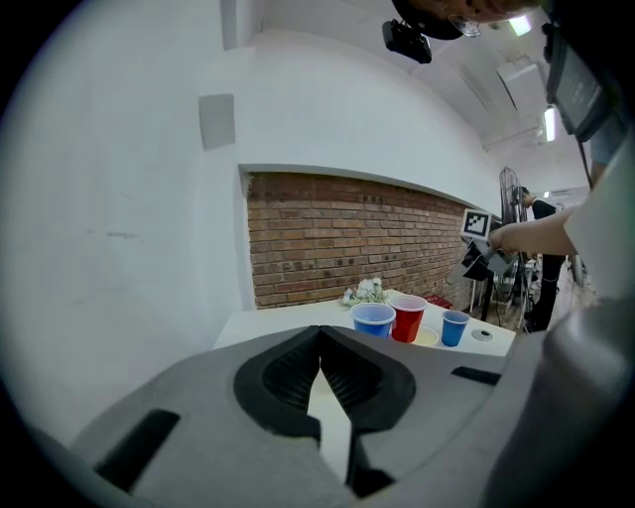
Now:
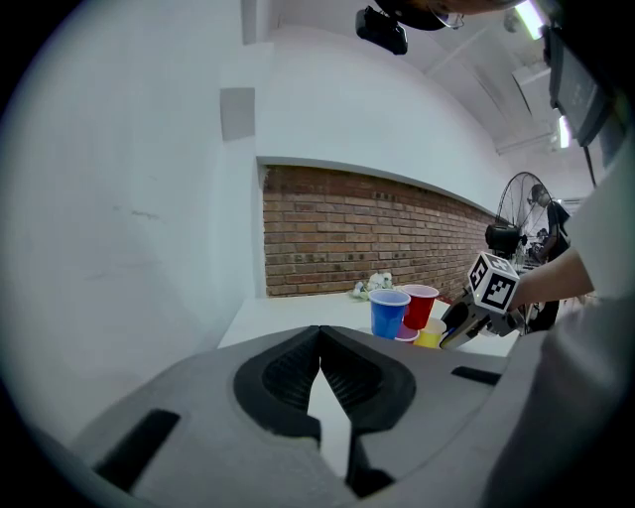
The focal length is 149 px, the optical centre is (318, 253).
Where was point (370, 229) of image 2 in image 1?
[359, 233]
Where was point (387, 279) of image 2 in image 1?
[377, 284]
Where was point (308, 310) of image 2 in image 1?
[296, 321]
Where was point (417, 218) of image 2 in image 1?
[406, 219]
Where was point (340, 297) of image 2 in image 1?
[331, 304]
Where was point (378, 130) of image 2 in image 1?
[363, 132]
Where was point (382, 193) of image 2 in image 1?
[369, 196]
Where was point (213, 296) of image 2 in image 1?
[199, 310]
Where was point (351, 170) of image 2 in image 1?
[337, 174]
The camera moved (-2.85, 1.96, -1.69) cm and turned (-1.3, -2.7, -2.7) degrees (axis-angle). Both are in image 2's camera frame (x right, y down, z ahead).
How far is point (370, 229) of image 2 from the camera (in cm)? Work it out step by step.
In image 1: (359, 233)
Lens distortion: small
Corrected for the turn = (359, 233) rotated by (1.3, 2.7, 2.7) degrees = (368, 231)
Shift in x = 368 − 370 = -2 px, too small to triangulate
Depth ≈ 94.6 cm
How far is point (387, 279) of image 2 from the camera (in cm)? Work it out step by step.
In image 1: (377, 284)
Lens distortion: small
Corrected for the turn = (377, 284) rotated by (1.3, 2.7, 2.7) degrees = (383, 284)
Shift in y = 284 − 279 = 5 px, too small to triangulate
Depth ≈ 63.2 cm
